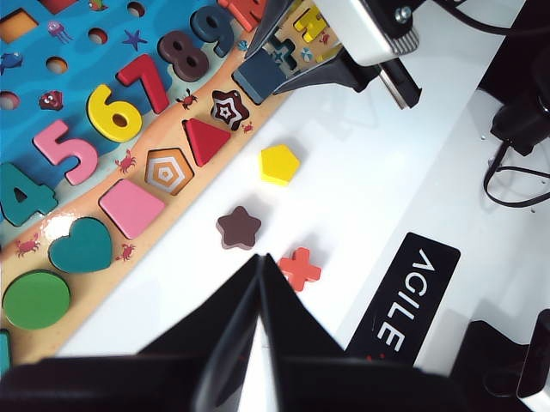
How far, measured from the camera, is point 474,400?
0.36m

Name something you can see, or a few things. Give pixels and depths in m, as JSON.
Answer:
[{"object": "white table", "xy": [369, 172], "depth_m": 0.362}]

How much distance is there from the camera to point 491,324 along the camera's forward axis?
1.316 ft

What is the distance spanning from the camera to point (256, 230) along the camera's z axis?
0.973 ft

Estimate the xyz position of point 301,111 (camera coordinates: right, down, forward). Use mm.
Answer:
(19, -89, 356)

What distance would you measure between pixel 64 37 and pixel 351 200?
250mm

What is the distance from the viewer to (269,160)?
12.57 inches

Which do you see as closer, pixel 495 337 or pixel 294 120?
pixel 294 120

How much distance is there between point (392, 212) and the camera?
356 mm

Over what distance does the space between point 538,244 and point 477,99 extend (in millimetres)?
192

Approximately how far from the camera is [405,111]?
0.40 metres

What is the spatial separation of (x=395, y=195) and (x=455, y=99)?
0.15m

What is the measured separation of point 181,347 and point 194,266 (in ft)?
0.67

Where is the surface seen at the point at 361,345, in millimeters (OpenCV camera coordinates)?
(71, 122, 345)

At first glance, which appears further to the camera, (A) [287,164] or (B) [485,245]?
(B) [485,245]

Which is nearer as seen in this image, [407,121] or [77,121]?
[77,121]

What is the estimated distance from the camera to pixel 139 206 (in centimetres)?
26.7

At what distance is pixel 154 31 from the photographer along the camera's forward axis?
0.969 feet
